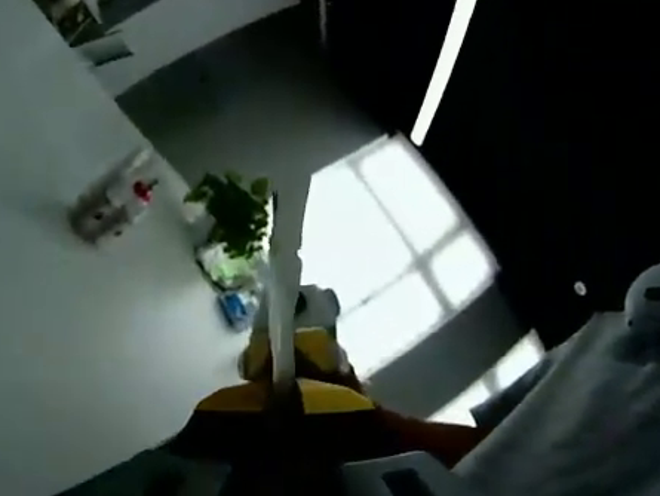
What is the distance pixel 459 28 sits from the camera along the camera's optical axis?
4.621 feet

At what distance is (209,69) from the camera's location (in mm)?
3039

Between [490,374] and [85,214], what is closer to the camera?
[85,214]

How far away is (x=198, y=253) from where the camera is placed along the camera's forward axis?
1.088 meters

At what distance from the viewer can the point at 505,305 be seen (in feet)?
8.862

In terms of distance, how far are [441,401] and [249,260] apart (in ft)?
7.049

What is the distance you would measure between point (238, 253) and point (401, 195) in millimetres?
1994

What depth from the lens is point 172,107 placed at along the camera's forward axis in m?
2.875

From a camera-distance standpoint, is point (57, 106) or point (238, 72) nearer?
point (57, 106)

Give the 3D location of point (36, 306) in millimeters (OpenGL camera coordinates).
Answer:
(-317, -70, -228)

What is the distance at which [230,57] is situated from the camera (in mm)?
3112

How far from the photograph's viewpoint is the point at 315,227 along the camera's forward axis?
108.22 inches

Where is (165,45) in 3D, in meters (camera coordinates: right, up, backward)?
(-1.474, 1.899, -2.192)

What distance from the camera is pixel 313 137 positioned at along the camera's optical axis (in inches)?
115.42

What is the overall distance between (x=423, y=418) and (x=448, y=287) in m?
1.182

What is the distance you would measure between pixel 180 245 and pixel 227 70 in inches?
117.66

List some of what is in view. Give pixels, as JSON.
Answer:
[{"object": "window", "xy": [393, 254]}]

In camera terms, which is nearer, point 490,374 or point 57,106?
point 57,106
